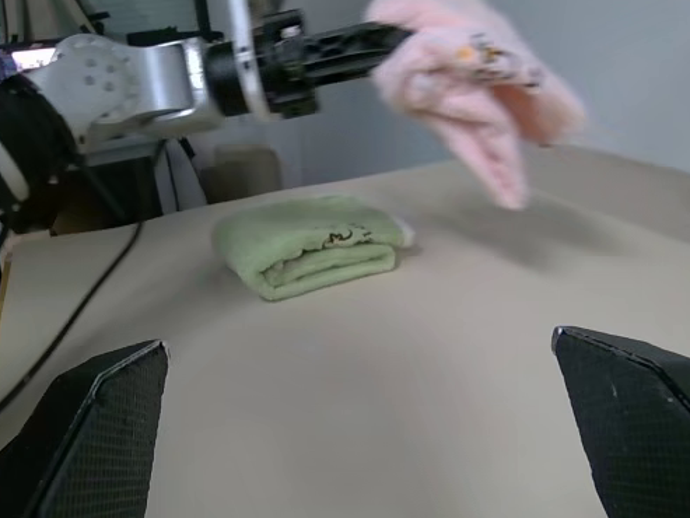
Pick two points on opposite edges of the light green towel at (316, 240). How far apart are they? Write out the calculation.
True size ≈ 15.5 cm
Endpoints: (229, 264), (395, 219)
Size in the image = √((395 - 229)² + (264 - 219)²) = 172 px
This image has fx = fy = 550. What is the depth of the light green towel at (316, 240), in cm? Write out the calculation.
Distance from the camera = focal length · true size / size in the image = 550 · 15.5 / 172 = 49.6 cm
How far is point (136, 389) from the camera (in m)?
0.083
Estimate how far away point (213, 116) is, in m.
0.377
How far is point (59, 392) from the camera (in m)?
0.073
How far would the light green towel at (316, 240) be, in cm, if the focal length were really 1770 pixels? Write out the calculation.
Distance from the camera = focal length · true size / size in the image = 1770 · 15.5 / 172 = 159.5 cm
